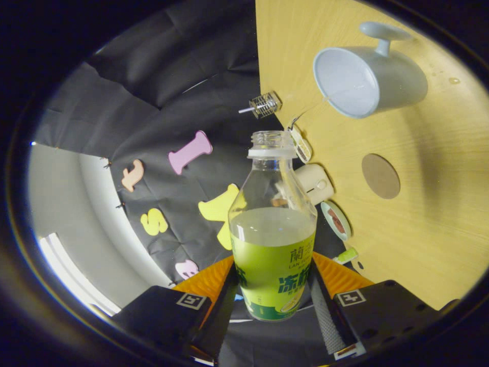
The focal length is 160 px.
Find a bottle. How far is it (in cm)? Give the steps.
Position in the image: (271, 214)
Edges: (229, 226), (315, 226)
Span in pixels = 315 − 229 = 86 px
Actual span ≈ 5.4 cm
Depth = focal length × actual span / span in pixels = 160 × 5.4 / 86 = 10.0 cm
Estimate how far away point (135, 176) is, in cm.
79.3
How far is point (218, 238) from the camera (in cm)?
84.5
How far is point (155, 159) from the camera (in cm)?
78.0
